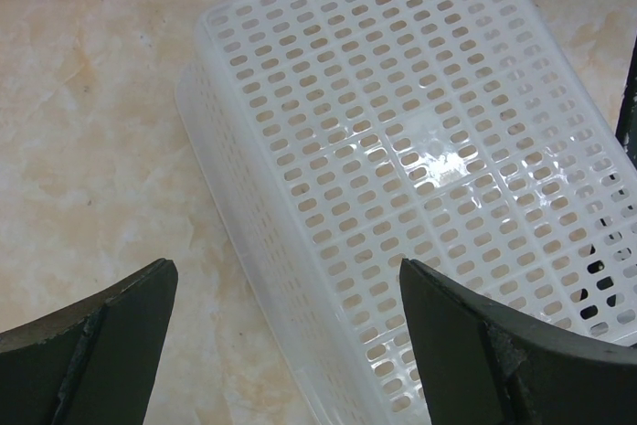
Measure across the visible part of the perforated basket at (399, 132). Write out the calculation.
Actual span ≈ 24.8 cm
Opposite edges: (241, 257), (590, 100)
Span in pixels = √((590 - 241)² + (257 - 100)²) = 383 px
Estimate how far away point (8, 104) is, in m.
0.339
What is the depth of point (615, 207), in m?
0.212
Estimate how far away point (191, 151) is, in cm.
32.8
